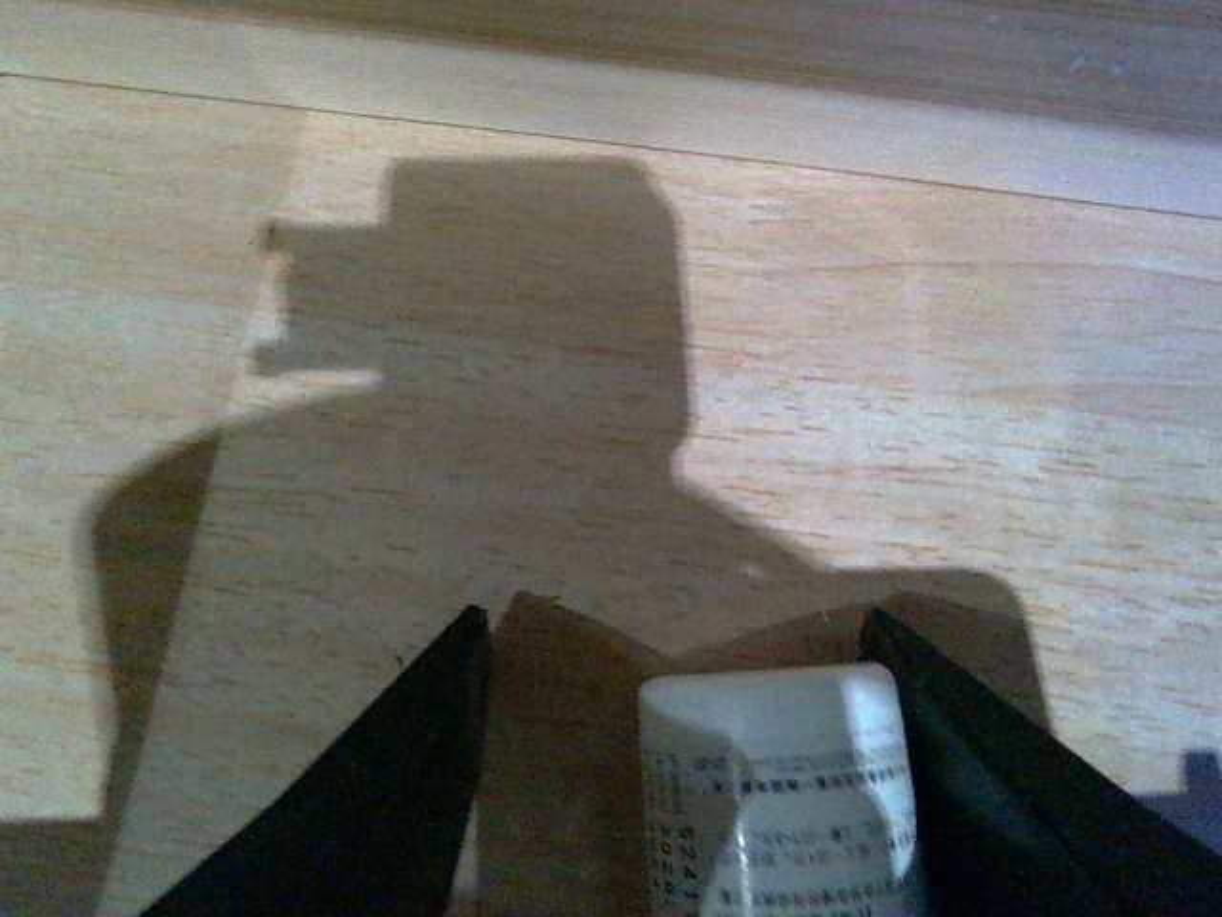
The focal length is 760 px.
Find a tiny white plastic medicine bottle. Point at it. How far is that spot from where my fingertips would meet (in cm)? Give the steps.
Where the fingertips would meet: at (671, 638), depth ≈ 10.0 cm
Tiny white plastic medicine bottle: at (779, 774), depth ≈ 7.7 cm
Forward = object depth - fingertip depth = 7.7 - 10.0 = -2.3 cm
Right of the fingertips ≈ 0.9 cm
Down from the fingertips ≈ 0.9 cm
Straight-line distance = √(forward² + right² + down²) = √((-2.3)² + 0.9² + 0.9²) = 2.6 cm
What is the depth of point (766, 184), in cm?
12.3
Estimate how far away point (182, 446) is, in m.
0.11
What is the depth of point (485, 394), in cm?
11.3
